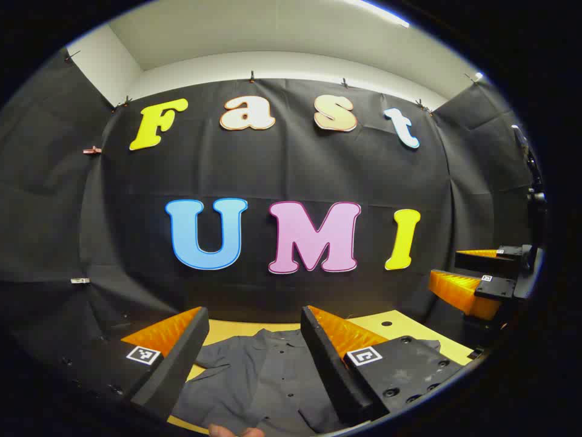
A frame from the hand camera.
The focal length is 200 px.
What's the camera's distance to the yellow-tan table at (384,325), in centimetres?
The yellow-tan table at (384,325) is at a depth of 68.7 centimetres.

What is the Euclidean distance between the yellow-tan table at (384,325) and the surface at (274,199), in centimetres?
The vector from the yellow-tan table at (384,325) to the surface at (274,199) has a length of 79.8 centimetres.

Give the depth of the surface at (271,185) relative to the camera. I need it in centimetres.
The camera is separated from the surface at (271,185) by 71.2 centimetres.

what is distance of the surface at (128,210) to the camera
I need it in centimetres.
Measured from the camera, the surface at (128,210) is 61.9 centimetres away.

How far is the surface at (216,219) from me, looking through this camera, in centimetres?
From where the picture was taken, the surface at (216,219) is about 68.6 centimetres away.

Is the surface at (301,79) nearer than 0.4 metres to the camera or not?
No.

